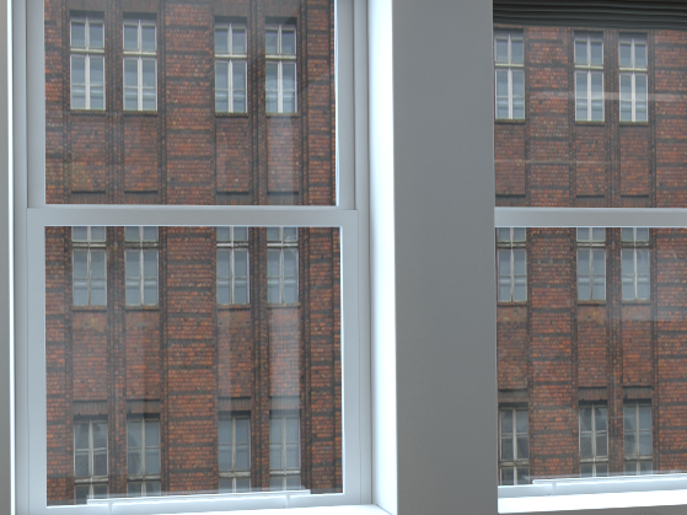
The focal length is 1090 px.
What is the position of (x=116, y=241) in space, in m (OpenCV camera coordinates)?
(-0.87, -0.06, 4.14)

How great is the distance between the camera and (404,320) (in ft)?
13.4

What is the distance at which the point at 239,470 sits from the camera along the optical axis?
13.9ft

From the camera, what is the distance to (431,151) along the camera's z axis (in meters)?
4.12

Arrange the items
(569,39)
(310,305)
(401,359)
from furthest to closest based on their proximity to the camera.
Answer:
1. (569,39)
2. (310,305)
3. (401,359)

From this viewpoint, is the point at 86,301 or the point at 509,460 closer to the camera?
the point at 86,301

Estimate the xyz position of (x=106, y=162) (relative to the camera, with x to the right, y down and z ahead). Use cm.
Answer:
(-92, -37, 418)

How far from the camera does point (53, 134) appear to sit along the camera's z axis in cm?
414

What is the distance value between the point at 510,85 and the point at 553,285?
0.85m

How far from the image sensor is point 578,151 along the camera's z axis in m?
4.68

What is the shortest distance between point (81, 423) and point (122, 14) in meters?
1.59

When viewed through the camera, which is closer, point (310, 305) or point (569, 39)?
point (310, 305)

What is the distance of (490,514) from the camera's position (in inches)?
163

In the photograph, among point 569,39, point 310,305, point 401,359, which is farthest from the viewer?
point 569,39

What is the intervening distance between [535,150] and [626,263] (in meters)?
0.61

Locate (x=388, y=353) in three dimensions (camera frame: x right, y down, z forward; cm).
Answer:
(17, 36, 414)

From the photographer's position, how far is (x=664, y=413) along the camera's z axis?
15.4ft

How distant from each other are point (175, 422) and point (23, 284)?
782 millimetres

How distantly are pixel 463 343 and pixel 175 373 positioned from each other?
3.65 feet

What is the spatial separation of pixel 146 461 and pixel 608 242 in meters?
2.12

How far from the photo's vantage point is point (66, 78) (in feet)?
13.6

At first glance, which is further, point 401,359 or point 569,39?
point 569,39

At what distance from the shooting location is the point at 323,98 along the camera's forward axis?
441cm
